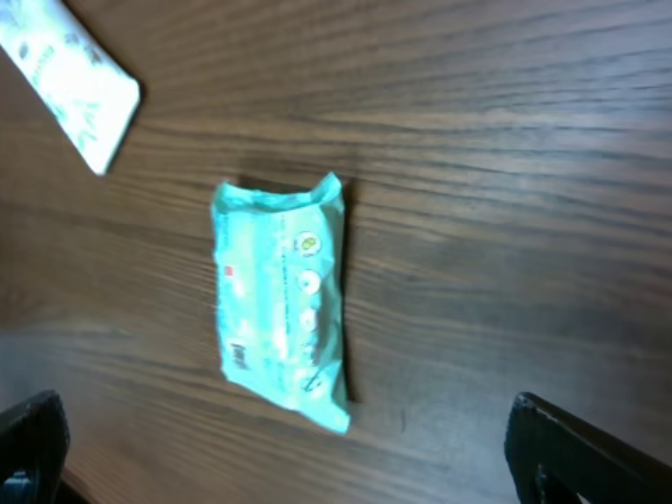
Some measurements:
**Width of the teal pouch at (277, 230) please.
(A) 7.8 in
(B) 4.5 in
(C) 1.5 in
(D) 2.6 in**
D

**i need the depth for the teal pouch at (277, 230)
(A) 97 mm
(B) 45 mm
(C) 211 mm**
C

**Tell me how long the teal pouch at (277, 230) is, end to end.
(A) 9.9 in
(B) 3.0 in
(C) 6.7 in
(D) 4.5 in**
D

